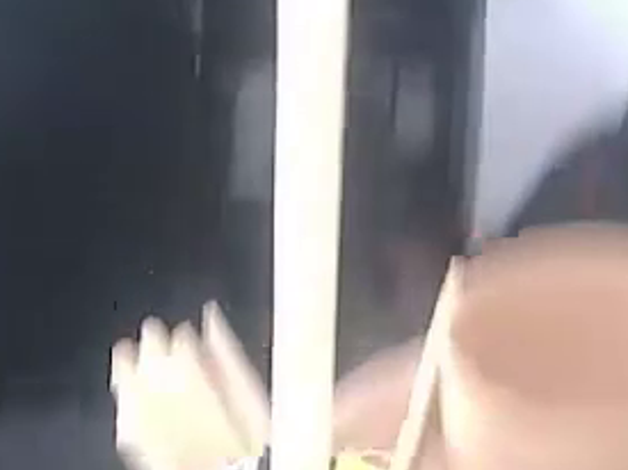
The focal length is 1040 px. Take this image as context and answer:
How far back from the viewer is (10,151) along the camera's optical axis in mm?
738

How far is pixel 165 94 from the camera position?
75.4cm

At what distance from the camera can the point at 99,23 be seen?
0.73 metres

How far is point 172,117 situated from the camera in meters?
0.76

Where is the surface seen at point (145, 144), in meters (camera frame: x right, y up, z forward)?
(-0.121, 0.064, 0.760)

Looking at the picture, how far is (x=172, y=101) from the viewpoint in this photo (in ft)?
2.48

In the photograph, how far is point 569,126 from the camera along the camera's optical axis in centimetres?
132.5

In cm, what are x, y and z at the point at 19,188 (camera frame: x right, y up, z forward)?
(-20.6, 3.2, 74.8)

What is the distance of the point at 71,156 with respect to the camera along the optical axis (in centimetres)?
74.9

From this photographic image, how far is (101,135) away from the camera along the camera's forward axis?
750mm

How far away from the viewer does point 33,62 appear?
0.72m
